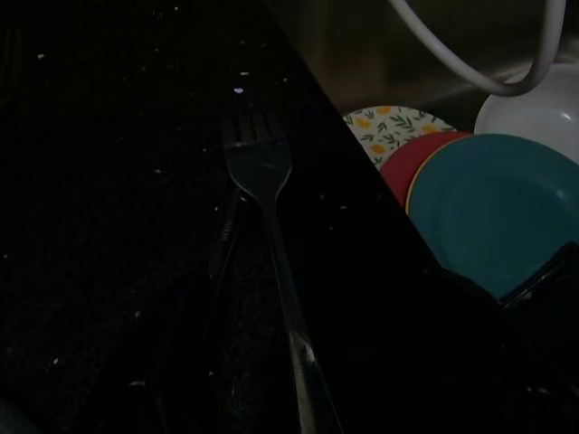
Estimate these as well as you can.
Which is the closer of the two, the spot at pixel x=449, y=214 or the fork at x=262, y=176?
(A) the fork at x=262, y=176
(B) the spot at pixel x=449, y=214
(A) the fork at x=262, y=176
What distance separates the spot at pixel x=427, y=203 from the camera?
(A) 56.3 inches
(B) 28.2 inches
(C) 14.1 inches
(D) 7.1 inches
(C) 14.1 inches
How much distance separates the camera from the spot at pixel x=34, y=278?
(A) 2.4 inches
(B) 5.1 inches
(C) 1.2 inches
(B) 5.1 inches
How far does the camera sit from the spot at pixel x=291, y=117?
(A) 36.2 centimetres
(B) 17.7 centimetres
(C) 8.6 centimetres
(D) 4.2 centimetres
(B) 17.7 centimetres
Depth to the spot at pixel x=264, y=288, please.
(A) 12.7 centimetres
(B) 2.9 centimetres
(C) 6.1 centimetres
(A) 12.7 centimetres
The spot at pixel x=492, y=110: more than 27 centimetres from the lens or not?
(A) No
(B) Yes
(B) Yes
